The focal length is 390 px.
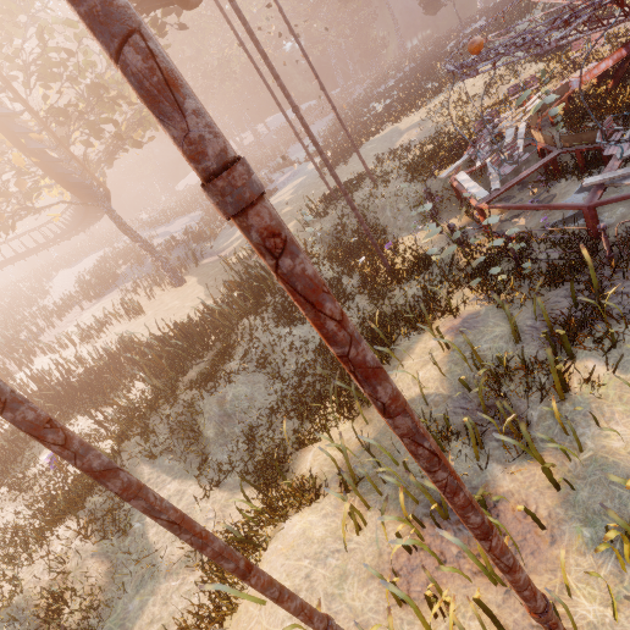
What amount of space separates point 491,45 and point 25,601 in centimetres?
3809

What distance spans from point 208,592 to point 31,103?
5153 centimetres

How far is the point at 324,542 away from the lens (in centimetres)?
637

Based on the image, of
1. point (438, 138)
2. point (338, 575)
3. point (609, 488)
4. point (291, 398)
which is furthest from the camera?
point (438, 138)

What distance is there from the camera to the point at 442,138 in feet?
61.2

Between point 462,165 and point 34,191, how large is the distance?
18.8m

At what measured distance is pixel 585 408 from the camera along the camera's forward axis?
6008mm

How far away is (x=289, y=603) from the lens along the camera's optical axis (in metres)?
3.65

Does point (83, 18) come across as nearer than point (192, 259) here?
Yes

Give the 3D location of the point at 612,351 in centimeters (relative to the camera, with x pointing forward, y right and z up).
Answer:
(644, 497, -60)

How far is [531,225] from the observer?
10725 mm

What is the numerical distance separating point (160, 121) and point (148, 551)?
995 centimetres

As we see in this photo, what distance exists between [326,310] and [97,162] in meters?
29.8

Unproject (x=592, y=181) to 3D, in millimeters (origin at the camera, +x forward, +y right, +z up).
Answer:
(8316, 5959, 2864)

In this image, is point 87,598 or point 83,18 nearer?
point 83,18

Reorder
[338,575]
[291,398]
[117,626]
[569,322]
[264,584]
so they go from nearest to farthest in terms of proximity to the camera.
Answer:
[264,584] → [338,575] → [569,322] → [117,626] → [291,398]

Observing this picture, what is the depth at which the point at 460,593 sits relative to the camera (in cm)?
505

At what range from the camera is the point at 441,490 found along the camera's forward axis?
2311 millimetres

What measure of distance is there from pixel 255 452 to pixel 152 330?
38.6ft

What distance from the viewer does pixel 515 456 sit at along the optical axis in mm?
6186

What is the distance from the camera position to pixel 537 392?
6.69 metres

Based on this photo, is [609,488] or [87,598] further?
[87,598]

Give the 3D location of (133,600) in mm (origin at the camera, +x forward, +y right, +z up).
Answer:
(7984, -3706, -5837)
